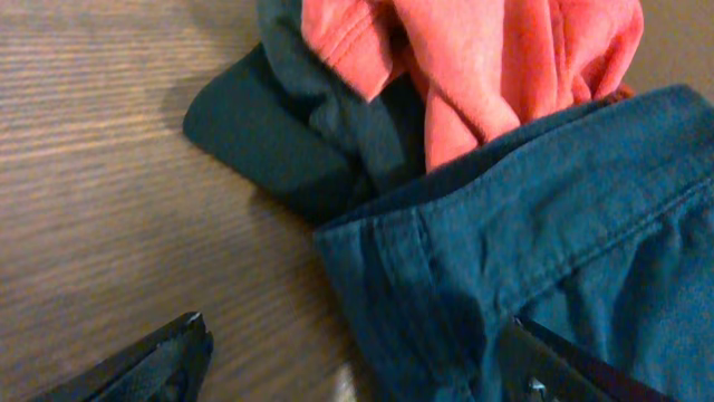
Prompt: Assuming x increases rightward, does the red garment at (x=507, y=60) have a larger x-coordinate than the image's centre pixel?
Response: Yes

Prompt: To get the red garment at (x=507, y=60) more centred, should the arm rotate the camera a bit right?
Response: Yes

